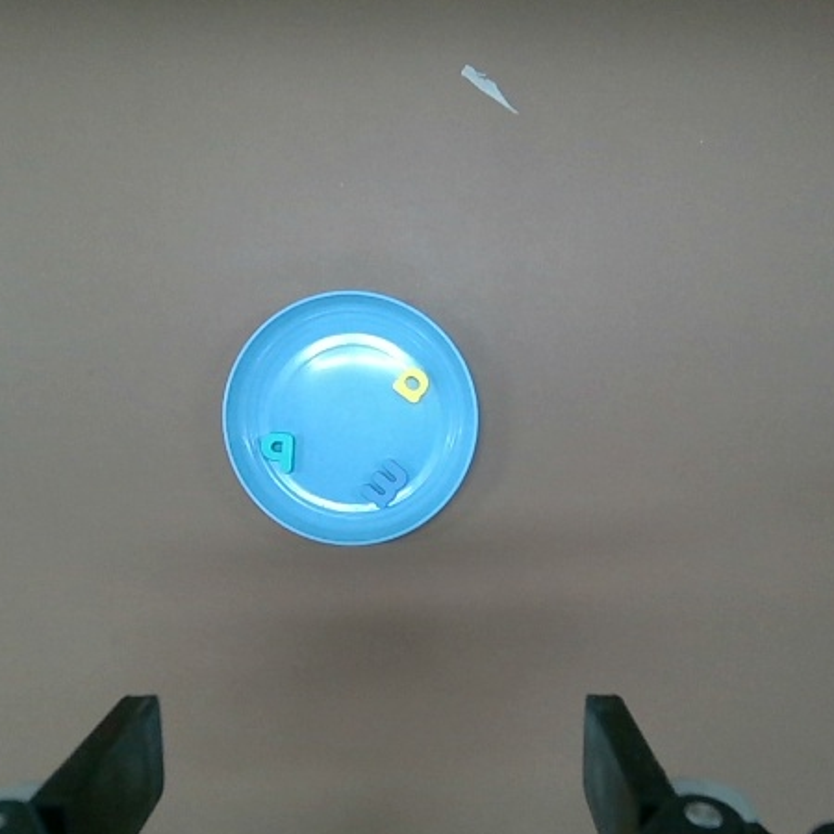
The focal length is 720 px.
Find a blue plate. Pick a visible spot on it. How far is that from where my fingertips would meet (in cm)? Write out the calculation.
Where the fingertips would meet: at (375, 711), depth ~ 16.4 cm
Blue plate: at (351, 395), depth ~ 57.4 cm
Ahead = object depth - fingertip depth = 57.4 - 16.4 = 41.0 cm
Right of the fingertips ~ -4.5 cm
Down from the fingertips ~ -9.8 cm
Total distance = sqrt(ahead**2 + right**2 + down**2) = sqrt(41.0**2 + (-4.5)**2 + (-9.8)**2) = 42.4 cm
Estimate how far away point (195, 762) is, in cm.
60.3
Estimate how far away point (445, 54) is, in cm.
55.4
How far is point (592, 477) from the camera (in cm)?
58.3
